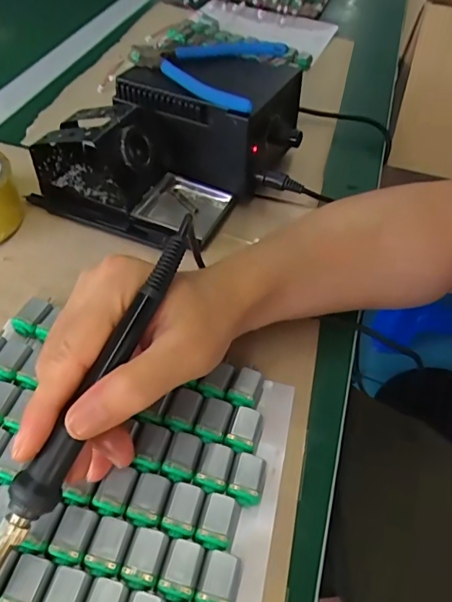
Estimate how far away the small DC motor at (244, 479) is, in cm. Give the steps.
Edge pixels: (254, 455), (241, 505)
Physical size ≈ 3.0 cm
Size in pixels = sqrt((254 - 241)^2 + (505 - 455)^2) = 52 px
Focal length ≈ 470 px
Depth = focal length * physical size / size in pixels = 470 * 3.0 / 52 = 27.1 cm
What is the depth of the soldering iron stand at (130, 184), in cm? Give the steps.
Edge pixels: (35, 141), (232, 208)
Physical size ≈ 17.5 cm
Size in pixels = sqrt((232 - 35)^2 + (208 - 141)^2) = 208 px
Depth = focal length * physical size / size in pixels = 470 * 17.5 / 208 = 39.5 cm
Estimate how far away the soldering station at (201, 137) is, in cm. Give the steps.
Edge pixels: (115, 99), (299, 99)
Physical size ≈ 17.1 cm
Size in pixels = 299 - 115 = 184 px
Depth = focal length * physical size / size in pixels = 470 * 17.1 / 184 = 43.7 cm
